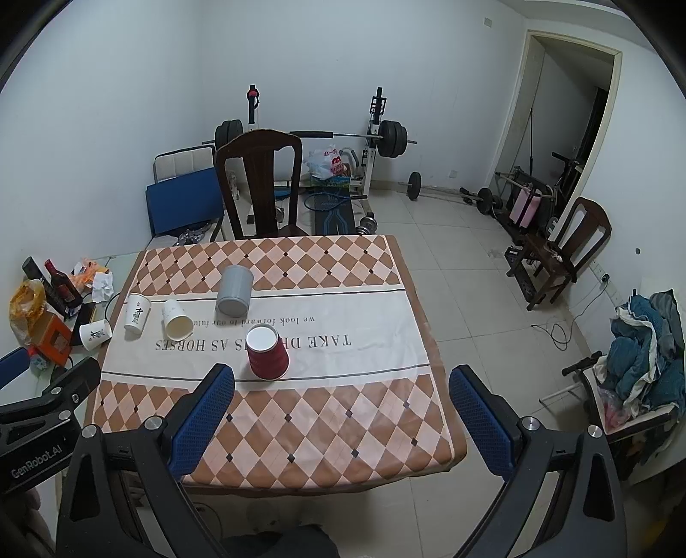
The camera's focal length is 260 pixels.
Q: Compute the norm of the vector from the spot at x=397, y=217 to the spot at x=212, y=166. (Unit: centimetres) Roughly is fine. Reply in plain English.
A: The distance of the spot at x=397, y=217 from the spot at x=212, y=166 is about 161 centimetres.
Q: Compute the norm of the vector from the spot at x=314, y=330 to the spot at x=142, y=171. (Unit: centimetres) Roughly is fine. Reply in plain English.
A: The distance of the spot at x=314, y=330 from the spot at x=142, y=171 is about 132 centimetres.
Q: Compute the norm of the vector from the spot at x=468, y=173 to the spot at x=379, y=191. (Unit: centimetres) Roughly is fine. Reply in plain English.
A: The distance of the spot at x=468, y=173 from the spot at x=379, y=191 is about 109 centimetres.
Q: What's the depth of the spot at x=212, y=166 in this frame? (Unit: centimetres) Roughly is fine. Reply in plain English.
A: From where the picture was taken, the spot at x=212, y=166 is about 124 centimetres away.
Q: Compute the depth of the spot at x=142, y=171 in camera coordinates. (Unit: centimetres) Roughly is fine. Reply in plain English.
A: The depth of the spot at x=142, y=171 is 102 centimetres.
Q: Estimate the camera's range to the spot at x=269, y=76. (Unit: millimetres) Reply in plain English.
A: The camera sees the spot at x=269, y=76 at a depth of 1572 millimetres.
